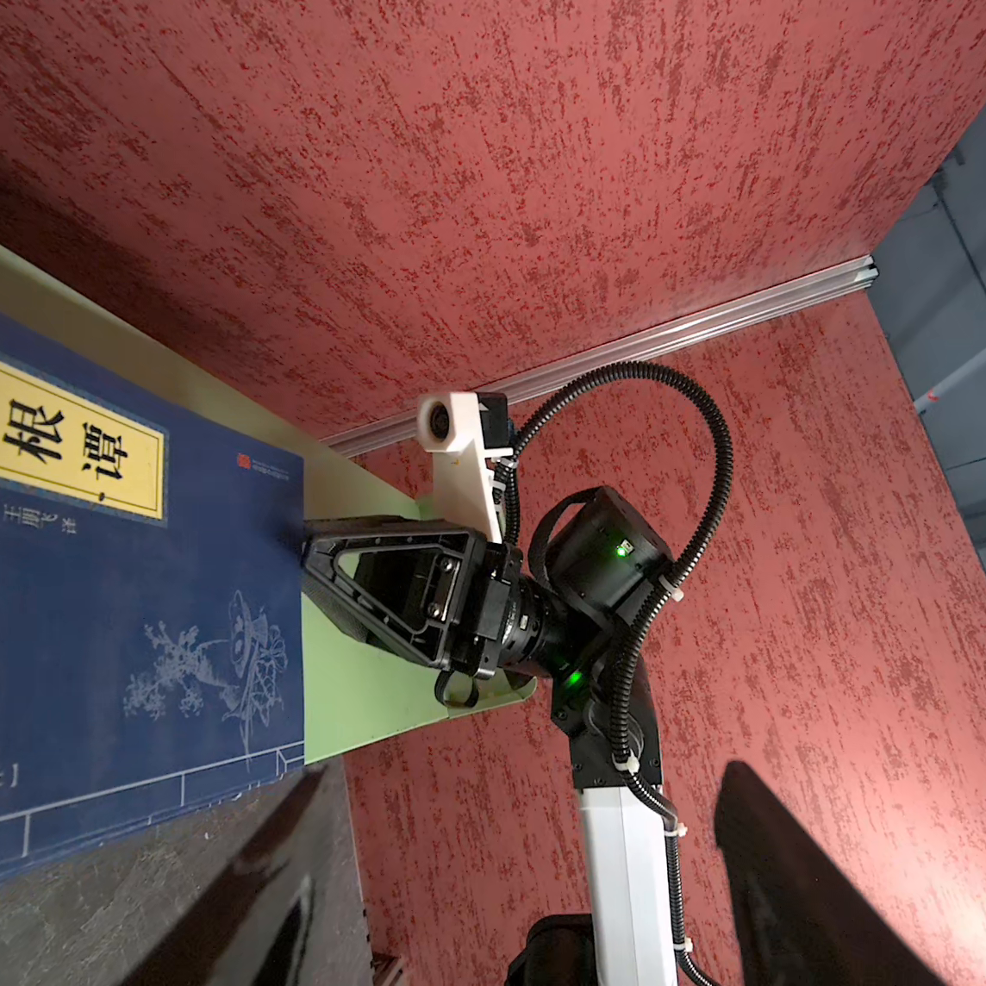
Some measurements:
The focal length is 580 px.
The blue book is positioned to the gripper's left.
The approach depth from the fingertips to the blue book is about forty-seven millimetres.
